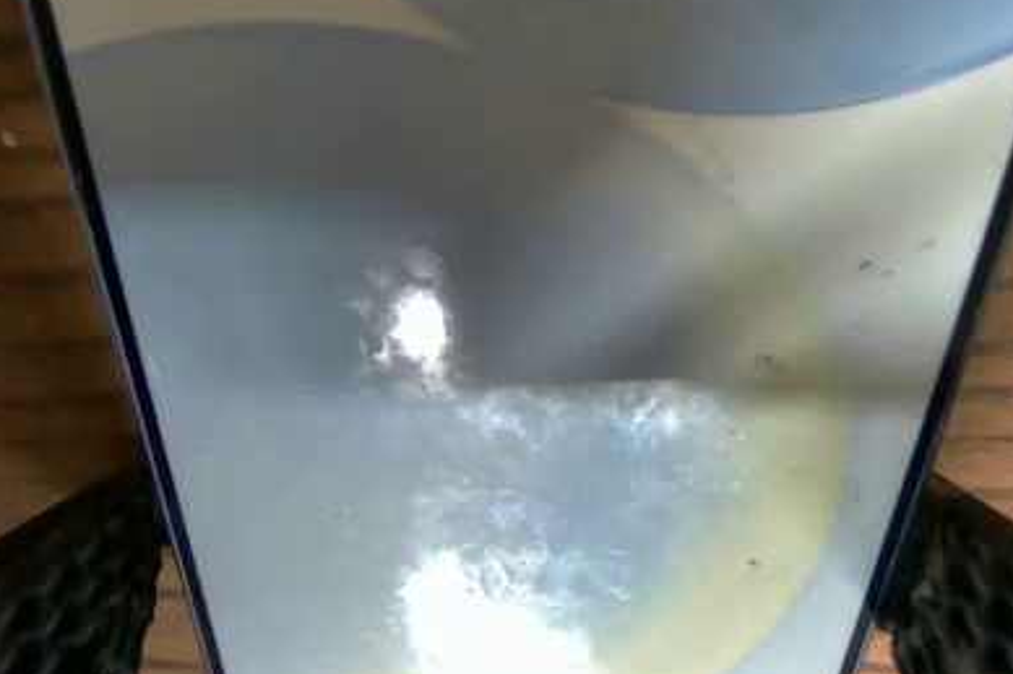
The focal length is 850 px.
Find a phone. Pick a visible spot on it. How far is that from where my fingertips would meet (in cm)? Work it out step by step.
Where the fingertips would meet: at (478, 521), depth: about 9.5 cm
Phone: at (555, 61), depth: about 6.0 cm
Ahead = object depth - fingertip depth = 6.0 - 9.5 = -3.5 cm
Right of the fingertips: about 0.6 cm
Down from the fingertips: about -4.5 cm
Straight-line distance = sqrt(ahead^2 + right^2 + down^2) = sqrt((-3.5)^2 + 0.6^2 + (-4.5)^2) = 5.7 cm
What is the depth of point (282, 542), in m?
0.087
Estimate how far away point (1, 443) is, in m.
0.089
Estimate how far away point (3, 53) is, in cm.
6.8
